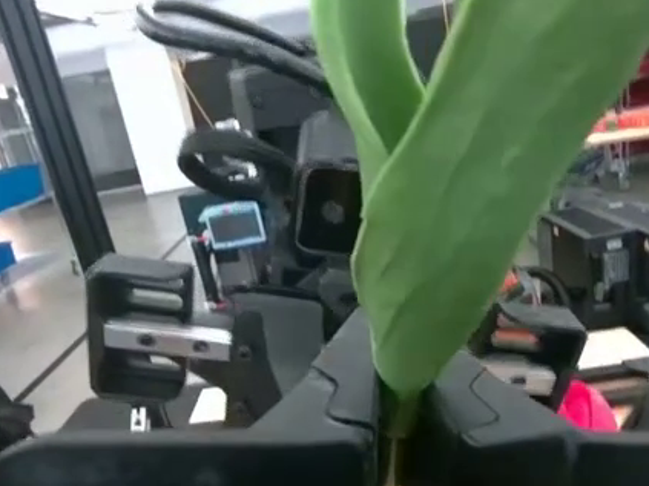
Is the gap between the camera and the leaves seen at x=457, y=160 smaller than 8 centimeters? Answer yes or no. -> Yes
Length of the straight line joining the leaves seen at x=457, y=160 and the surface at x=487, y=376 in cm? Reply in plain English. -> The distance from the leaves seen at x=457, y=160 to the surface at x=487, y=376 is 3.5 centimeters.
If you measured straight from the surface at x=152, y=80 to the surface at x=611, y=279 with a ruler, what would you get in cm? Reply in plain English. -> Measured point to point, the surface at x=152, y=80 and the surface at x=611, y=279 are 445.8 centimeters apart.
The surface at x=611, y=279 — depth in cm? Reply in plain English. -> Measured from the camera, the surface at x=611, y=279 is 206.0 centimeters away.
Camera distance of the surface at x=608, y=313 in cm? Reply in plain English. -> Along the camera's viewing axis, the surface at x=608, y=313 is 210.4 centimeters out.
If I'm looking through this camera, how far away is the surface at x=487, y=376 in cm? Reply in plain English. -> In camera coordinates, the surface at x=487, y=376 has a depth of 7.3 centimeters.
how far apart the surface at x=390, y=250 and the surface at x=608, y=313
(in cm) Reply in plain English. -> The estimated distance from the surface at x=608, y=313 to the surface at x=390, y=250 is 239.3 centimeters.
